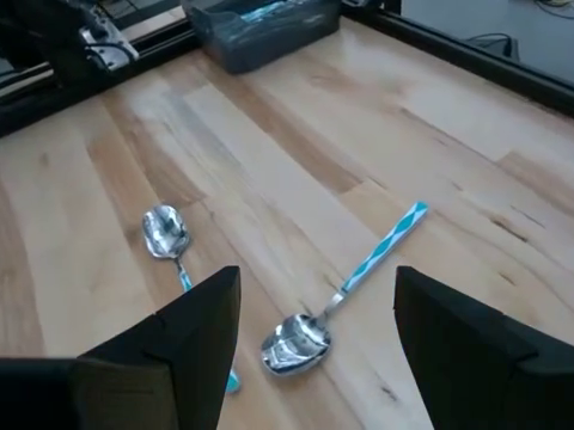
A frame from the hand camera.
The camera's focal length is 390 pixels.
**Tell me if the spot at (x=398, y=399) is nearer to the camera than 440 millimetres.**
Yep.

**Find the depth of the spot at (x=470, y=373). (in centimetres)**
7.1 centimetres.

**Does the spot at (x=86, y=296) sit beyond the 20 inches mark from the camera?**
Nope.

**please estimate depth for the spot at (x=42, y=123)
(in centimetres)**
51.3 centimetres.

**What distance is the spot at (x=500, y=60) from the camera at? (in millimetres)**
411 millimetres.

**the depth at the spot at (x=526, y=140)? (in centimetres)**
35.0 centimetres.

